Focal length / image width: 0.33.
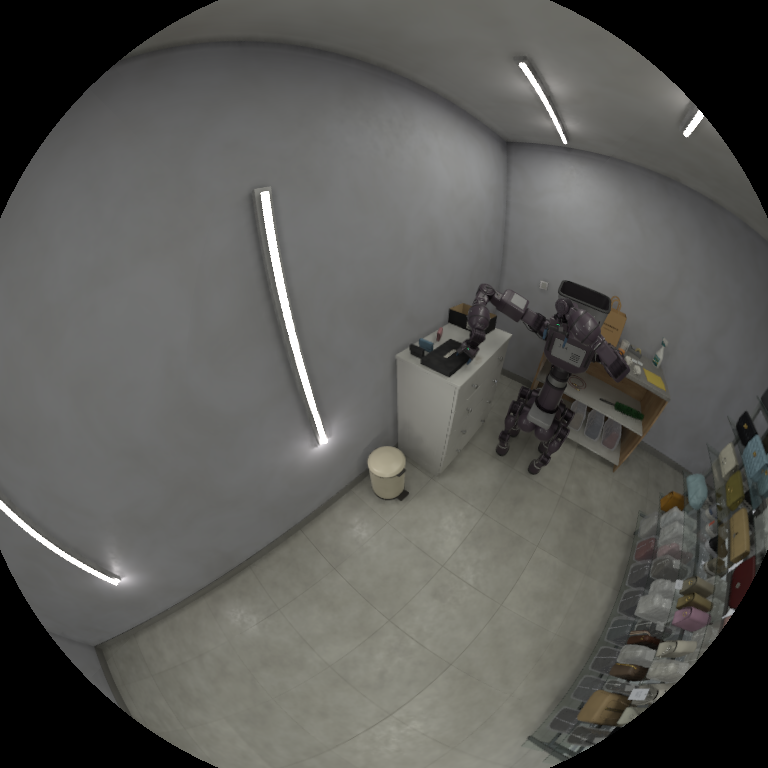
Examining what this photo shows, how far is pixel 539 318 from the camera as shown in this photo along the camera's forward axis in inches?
49.24

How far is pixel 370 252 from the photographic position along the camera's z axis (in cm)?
104.5

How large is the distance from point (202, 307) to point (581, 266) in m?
2.656

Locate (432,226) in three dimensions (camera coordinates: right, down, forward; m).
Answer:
(0.282, -0.915, 1.249)

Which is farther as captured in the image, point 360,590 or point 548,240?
point 548,240

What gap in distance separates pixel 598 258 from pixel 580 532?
2.260 meters

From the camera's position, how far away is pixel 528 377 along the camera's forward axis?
8.463 feet

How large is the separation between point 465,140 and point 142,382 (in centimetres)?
216.7

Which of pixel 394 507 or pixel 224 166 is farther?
pixel 394 507

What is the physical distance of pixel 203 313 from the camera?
2.142ft

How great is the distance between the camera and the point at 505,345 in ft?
5.492

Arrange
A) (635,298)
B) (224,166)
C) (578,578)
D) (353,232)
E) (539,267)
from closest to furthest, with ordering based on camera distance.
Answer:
(224,166), (353,232), (578,578), (635,298), (539,267)

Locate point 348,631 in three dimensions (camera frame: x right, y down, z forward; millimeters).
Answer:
(-213, 1484, 980)

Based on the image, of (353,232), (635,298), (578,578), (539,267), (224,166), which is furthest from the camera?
(539,267)

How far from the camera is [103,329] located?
39.6cm

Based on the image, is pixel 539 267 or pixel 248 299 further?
pixel 539 267

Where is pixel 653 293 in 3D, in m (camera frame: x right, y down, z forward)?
(2.290, -0.769, 1.146)

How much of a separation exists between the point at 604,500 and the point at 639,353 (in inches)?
51.71

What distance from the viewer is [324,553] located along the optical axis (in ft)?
4.626

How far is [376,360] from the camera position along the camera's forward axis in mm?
1411

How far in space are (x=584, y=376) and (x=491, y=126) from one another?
7.831 ft

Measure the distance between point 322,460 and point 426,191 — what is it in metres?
1.662

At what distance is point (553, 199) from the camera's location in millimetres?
1434
